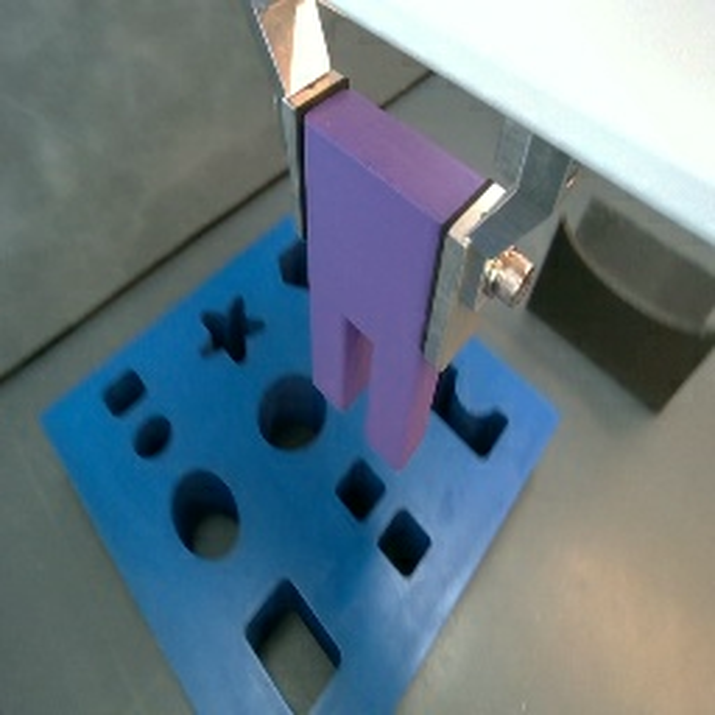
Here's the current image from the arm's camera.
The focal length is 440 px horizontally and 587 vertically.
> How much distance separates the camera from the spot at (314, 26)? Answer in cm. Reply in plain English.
It's about 13.5 centimetres away.
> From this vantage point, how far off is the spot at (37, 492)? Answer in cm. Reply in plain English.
The depth is 28.8 centimetres.
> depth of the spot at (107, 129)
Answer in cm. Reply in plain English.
The spot at (107, 129) sits about 35.5 centimetres away.
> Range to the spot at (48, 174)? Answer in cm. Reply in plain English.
About 33.3 centimetres.
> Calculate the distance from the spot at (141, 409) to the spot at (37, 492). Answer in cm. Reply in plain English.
My estimate is 9.6 centimetres.
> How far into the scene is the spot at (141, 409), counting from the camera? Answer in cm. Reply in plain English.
It's 26.3 centimetres away.
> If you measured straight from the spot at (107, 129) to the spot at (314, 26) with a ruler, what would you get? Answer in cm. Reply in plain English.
~29.5 centimetres
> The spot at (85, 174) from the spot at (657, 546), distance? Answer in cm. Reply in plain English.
~46.7 centimetres
